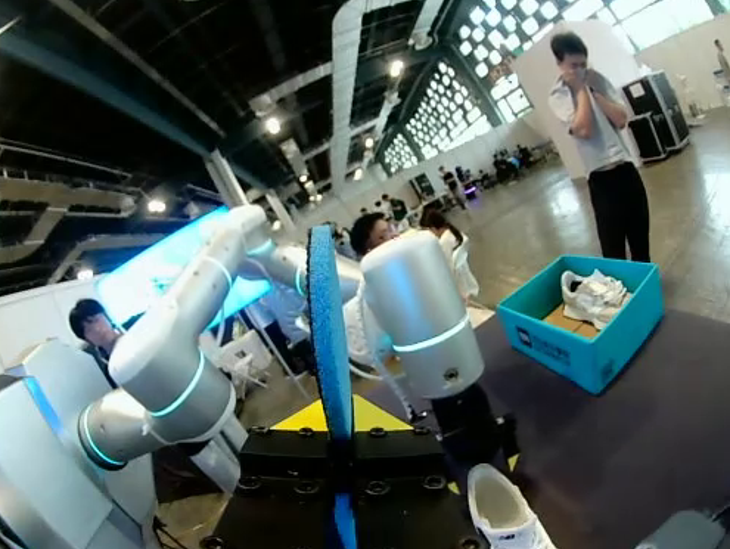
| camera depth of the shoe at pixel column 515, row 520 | 0.289 metres |
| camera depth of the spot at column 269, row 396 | 3.593 metres |
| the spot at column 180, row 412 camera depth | 0.323 metres |
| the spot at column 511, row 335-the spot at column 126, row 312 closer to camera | the spot at column 511, row 335 |
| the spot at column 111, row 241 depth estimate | 4.700 metres |
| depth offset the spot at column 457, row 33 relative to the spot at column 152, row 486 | 5.311 metres |
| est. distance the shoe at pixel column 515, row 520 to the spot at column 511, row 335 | 0.558 metres |
